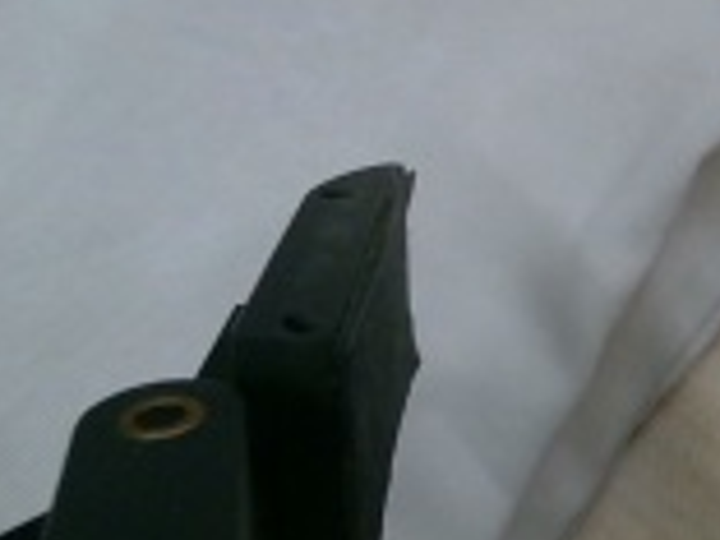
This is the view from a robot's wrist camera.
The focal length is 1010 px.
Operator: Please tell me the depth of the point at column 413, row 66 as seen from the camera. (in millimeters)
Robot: 145 mm
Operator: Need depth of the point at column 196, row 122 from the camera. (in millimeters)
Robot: 148 mm
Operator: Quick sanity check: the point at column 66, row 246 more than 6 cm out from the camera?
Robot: Yes
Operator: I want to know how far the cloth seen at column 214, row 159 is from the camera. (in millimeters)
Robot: 145 mm
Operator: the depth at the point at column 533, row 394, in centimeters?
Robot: 12.8 cm
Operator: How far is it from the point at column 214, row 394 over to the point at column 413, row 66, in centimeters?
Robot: 8.4 cm
